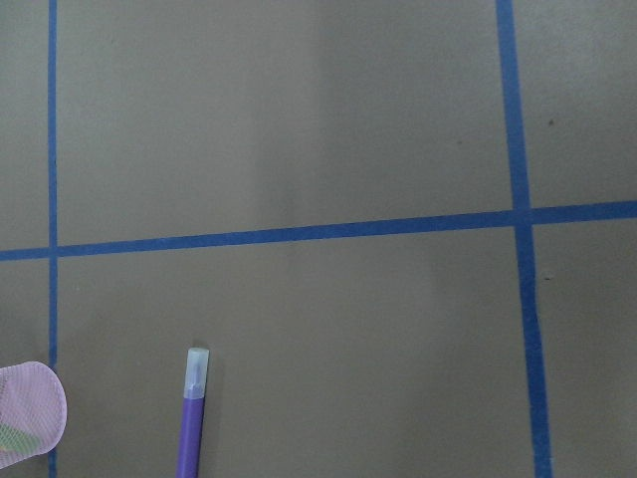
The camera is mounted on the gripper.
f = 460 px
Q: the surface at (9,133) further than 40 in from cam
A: Nope.
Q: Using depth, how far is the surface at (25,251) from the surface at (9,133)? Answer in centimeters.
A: Around 11.5 cm.
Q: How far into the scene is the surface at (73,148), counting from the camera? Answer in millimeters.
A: Around 405 mm.
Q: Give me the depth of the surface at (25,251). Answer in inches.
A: Around 16.5 in.
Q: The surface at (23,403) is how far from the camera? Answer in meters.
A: Around 0.362 m.
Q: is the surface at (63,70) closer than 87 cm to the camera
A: Yep.
